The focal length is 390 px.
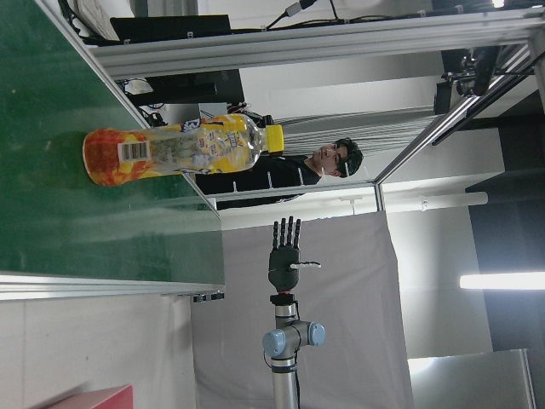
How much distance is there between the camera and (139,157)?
43.7 cm

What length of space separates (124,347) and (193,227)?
0.348 m

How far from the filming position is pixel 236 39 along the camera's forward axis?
0.639 meters

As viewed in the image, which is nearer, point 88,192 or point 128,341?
point 88,192

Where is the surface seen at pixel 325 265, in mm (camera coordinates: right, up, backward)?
(240, -281, -1808)

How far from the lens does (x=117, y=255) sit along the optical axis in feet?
1.658

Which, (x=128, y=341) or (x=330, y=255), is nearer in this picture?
(x=128, y=341)

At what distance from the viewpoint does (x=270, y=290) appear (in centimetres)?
179.8

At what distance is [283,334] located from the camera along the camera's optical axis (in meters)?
1.269

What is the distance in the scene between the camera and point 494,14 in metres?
0.642

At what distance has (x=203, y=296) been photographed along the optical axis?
1457 mm

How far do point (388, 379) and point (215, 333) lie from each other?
0.784 metres

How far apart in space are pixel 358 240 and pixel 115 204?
145.7cm

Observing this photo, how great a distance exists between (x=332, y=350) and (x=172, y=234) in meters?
1.205

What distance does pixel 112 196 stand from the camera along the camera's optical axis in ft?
1.631

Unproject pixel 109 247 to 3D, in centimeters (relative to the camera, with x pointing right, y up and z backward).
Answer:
(-20.1, -5.3, -48.0)

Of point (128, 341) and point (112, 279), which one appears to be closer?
point (112, 279)
